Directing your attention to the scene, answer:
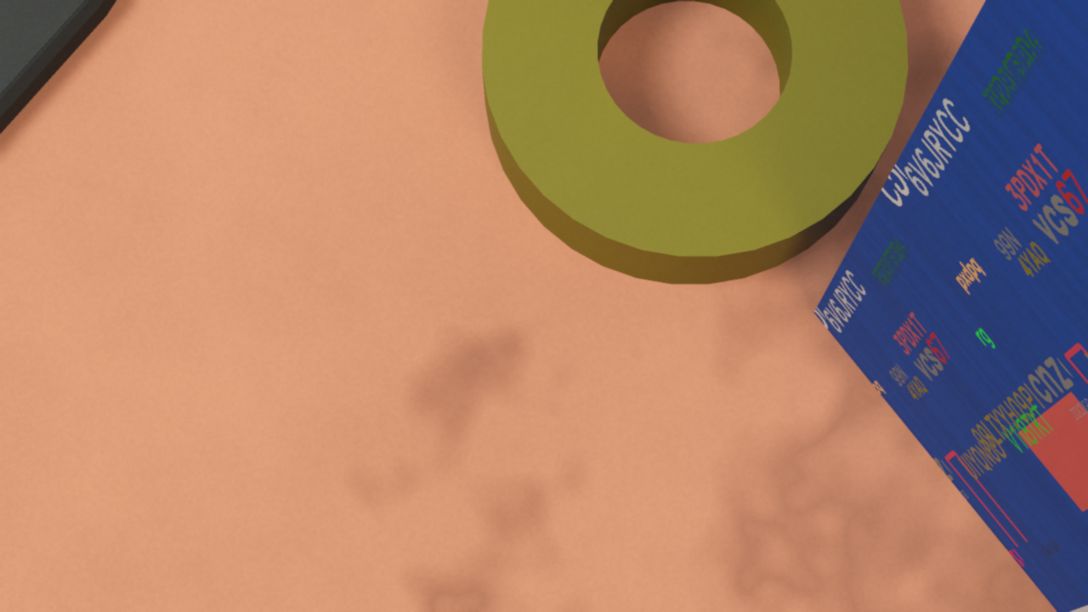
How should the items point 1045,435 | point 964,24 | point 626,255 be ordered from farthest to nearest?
point 964,24 > point 626,255 > point 1045,435

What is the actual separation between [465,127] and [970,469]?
0.338 ft

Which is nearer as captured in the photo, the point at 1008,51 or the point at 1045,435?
the point at 1008,51

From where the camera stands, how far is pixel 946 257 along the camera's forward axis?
28.0 centimetres

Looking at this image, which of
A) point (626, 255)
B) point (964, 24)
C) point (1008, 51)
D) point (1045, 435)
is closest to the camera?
point (1008, 51)

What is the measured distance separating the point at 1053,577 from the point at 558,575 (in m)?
0.08

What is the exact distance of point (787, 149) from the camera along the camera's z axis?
344mm

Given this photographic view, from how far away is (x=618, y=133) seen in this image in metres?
0.34

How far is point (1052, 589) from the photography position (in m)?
0.34

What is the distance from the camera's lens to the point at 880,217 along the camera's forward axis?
0.962 ft

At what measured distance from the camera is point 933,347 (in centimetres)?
31.1

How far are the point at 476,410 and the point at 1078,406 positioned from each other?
11.4 cm

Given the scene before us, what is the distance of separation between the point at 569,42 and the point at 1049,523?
0.356ft

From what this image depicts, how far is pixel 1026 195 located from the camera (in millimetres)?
242

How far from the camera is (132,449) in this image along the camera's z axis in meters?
0.35

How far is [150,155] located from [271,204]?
0.89 inches

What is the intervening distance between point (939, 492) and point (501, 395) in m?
0.07

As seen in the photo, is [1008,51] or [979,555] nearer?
[1008,51]

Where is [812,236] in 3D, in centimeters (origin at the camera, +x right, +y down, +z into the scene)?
(4.4, -1.1, 35.1)

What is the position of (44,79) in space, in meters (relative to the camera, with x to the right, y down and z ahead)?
(-0.085, -0.039, 0.364)

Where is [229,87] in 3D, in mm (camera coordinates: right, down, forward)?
(-54, -38, 367)

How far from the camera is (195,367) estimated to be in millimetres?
355
